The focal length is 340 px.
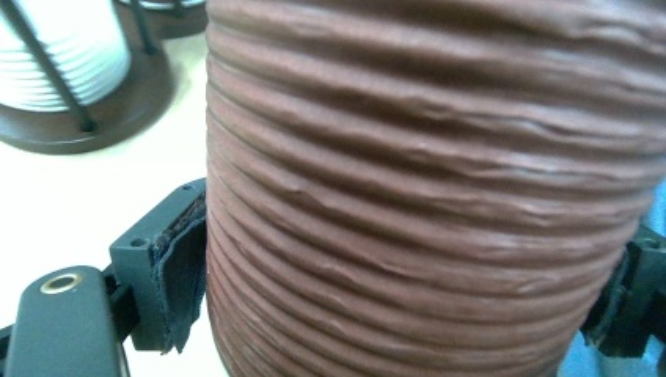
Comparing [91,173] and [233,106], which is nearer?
[233,106]

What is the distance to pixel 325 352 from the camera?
0.06 metres

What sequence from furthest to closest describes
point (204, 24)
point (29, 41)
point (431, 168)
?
point (204, 24) > point (29, 41) > point (431, 168)

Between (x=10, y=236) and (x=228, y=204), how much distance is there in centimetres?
17.4

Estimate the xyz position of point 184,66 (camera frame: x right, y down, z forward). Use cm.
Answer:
(-10.1, -8.3, 23.1)

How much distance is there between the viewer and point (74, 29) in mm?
156

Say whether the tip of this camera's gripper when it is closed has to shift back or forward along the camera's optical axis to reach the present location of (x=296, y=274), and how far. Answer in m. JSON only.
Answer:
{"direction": "back", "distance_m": 0.058}

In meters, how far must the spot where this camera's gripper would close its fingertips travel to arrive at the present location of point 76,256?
0.15

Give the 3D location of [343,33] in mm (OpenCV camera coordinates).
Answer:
(1, -20, 45)

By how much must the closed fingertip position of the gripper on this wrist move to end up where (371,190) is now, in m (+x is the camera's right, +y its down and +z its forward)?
(-0.004, -0.002, -0.063)

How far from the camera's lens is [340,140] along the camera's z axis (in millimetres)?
48

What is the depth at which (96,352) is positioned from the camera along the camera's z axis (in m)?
0.05

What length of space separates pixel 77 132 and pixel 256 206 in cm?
18.2

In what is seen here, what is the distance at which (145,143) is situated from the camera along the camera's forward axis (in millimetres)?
201

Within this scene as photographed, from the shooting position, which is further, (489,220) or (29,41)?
(29,41)

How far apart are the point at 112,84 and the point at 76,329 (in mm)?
183

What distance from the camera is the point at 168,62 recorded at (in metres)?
0.22

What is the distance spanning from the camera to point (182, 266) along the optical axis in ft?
0.25

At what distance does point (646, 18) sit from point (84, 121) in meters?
0.22

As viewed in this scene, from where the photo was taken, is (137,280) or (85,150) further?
(85,150)

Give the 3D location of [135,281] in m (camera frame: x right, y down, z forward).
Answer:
(-0.039, 0.019, 0.068)

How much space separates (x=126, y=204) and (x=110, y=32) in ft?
0.30

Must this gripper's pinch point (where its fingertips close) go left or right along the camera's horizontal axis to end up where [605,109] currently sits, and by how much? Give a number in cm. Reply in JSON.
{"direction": "right", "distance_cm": 2.6}

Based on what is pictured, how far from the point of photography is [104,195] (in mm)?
183

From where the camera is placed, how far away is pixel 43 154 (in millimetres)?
184

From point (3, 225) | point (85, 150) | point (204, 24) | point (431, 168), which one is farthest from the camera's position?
point (204, 24)

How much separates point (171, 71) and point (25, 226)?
12.2cm
